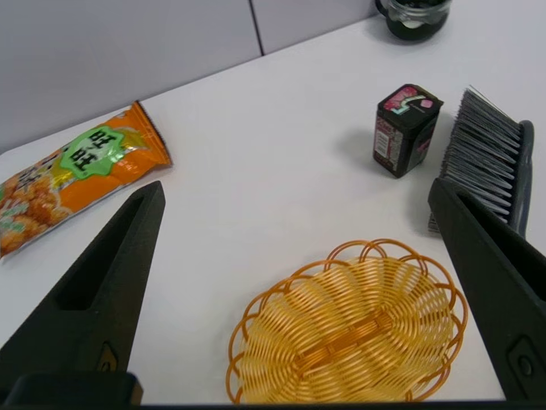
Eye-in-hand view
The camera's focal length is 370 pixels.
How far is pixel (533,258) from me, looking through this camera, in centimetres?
8.6 centimetres
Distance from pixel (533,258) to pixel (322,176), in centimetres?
31.7 centimetres
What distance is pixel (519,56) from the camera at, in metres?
0.442 metres
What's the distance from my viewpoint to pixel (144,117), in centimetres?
45.2 centimetres
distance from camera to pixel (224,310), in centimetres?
34.3 centimetres
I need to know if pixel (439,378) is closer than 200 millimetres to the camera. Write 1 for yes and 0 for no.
0
